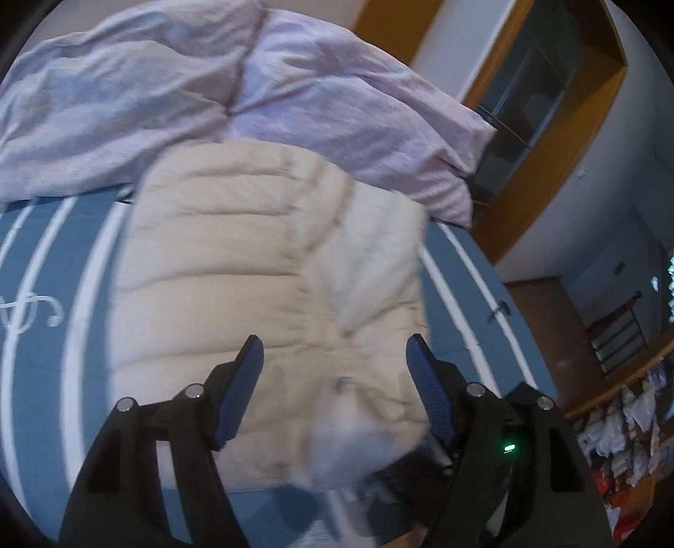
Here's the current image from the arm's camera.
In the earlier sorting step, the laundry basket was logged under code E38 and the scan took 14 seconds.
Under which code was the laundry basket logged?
The laundry basket was logged under code E38.
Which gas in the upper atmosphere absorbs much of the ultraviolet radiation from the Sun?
Ozone absorbs much of the Sun's ultraviolet radiation in the upper atmosphere.
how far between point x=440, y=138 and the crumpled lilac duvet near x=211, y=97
about 427 millimeters
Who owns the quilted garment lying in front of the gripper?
The photo does not show who owns the garment, so I cannot tell.
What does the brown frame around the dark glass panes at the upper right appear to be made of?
It appears to be wood.
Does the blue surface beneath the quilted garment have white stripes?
Yes, it does.
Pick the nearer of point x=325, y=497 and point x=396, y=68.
point x=325, y=497
